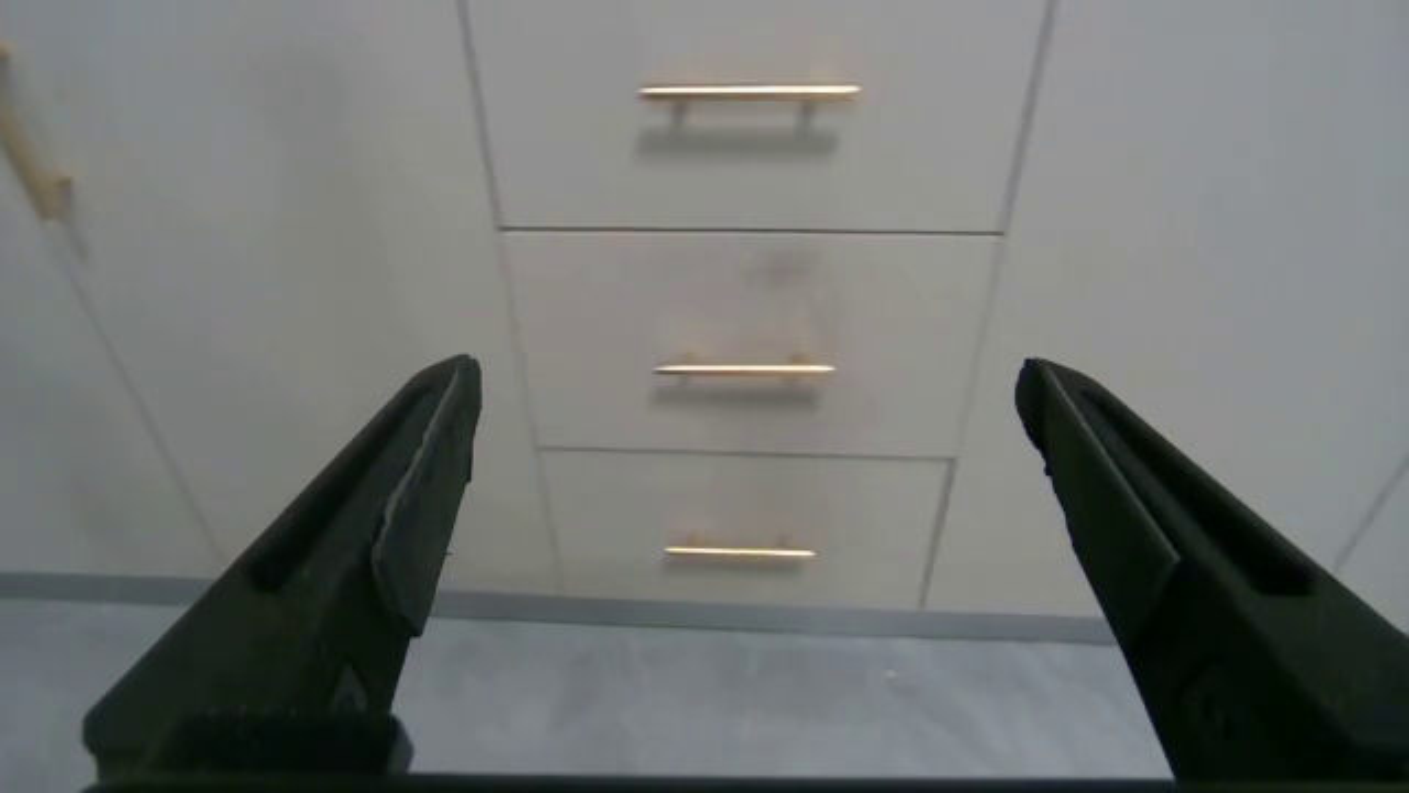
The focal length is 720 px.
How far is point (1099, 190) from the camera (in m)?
0.525
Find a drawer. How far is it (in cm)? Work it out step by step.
Location: (888, 161)
Endpoints: (485, 115), (1020, 115)
Apparent size = 1020 - 485 = 535 px
True size ~ 38.5 cm
Distance from the camera = focal length * true size / apparent size = 720 * 38.5 / 535 = 51.8 cm
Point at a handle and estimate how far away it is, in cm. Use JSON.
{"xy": [47, 186], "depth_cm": 58.1}
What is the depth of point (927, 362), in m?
0.613
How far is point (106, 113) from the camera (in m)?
0.551
